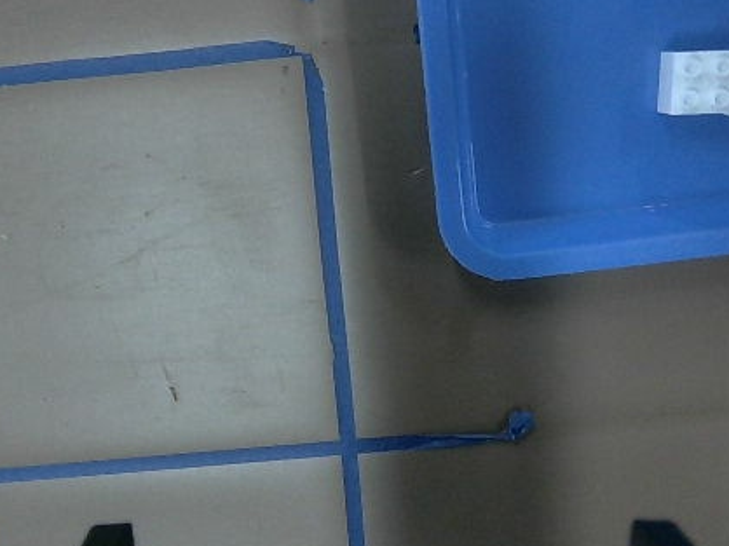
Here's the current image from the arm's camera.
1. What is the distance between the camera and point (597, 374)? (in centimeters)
Its depth is about 48.9 centimeters.
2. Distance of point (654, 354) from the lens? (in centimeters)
Estimated at 48.6 centimeters.
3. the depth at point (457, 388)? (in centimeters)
It's 48.9 centimeters away.
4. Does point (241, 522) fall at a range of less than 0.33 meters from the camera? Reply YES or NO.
NO
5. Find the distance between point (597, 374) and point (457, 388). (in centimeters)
It comes to 8.2 centimeters.
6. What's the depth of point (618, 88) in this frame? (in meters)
0.440 meters or so.
